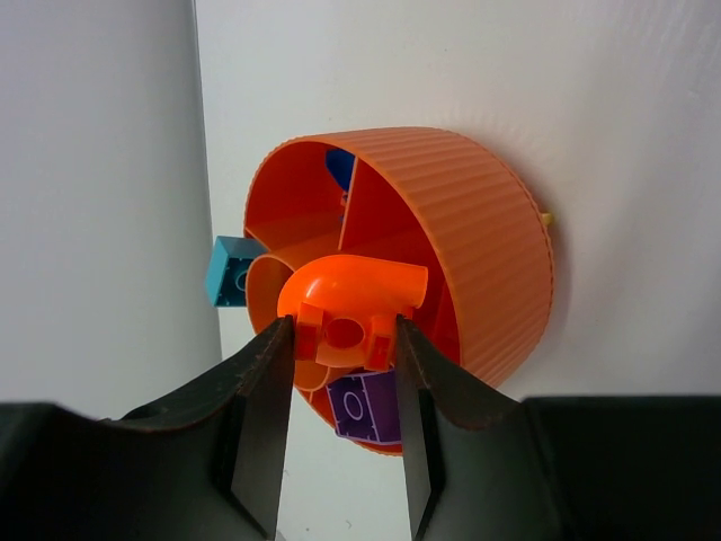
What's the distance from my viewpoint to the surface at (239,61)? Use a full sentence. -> The surface at (239,61) is at a depth of 364 mm.
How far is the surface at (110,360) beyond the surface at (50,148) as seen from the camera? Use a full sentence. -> The additional distance from the camera to the surface at (110,360), beyond the surface at (50,148), is 134 mm.
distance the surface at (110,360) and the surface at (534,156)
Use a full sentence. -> Taking depth into account, the surface at (110,360) and the surface at (534,156) are 548 mm apart.
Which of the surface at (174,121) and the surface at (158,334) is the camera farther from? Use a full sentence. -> Of the surface at (174,121) and the surface at (158,334), the one sitting further away is the surface at (158,334).
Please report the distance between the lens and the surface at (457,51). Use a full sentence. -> From the look of it, the surface at (457,51) is 219 mm from the camera.
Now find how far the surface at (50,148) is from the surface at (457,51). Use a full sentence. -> The distance separating the surface at (457,51) and the surface at (50,148) is roughly 395 mm.
